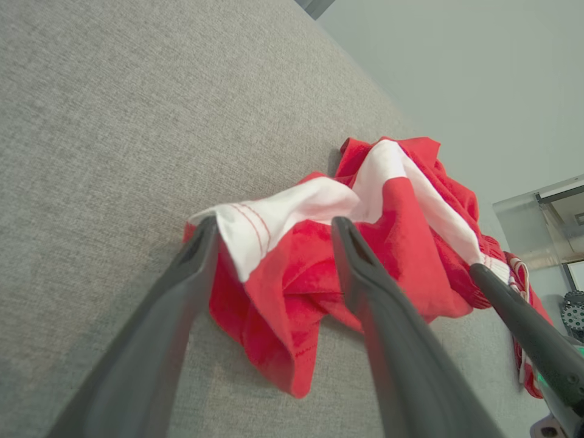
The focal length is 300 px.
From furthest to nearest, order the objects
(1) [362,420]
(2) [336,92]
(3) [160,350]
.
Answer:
1. (2) [336,92]
2. (1) [362,420]
3. (3) [160,350]

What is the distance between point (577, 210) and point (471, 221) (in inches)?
213.94

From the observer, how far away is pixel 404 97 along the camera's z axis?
2.614 ft

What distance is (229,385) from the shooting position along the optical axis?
0.140 metres

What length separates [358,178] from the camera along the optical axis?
205 millimetres

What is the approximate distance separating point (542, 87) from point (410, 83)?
313mm

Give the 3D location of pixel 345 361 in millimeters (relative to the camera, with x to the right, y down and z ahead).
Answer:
(33, 89, 191)

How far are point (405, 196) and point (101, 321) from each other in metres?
0.160

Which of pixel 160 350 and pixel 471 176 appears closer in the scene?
pixel 160 350

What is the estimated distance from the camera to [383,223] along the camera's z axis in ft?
0.545

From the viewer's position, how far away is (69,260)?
108 mm

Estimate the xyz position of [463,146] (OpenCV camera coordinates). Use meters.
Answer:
(0.521, -0.221, 0.932)

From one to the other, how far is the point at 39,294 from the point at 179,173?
7.8 centimetres

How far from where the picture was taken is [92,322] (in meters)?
0.109

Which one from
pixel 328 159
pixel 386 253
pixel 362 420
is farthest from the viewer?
pixel 328 159

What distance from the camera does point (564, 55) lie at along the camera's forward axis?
66.3 cm

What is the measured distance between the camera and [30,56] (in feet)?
0.374

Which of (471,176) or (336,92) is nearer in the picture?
(336,92)

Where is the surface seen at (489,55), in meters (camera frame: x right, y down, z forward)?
(0.447, -0.370, 0.679)

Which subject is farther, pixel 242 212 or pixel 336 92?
pixel 336 92

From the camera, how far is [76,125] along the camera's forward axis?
12.0 cm

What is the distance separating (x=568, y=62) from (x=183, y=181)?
0.926 metres

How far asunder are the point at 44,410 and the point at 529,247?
11.864 feet
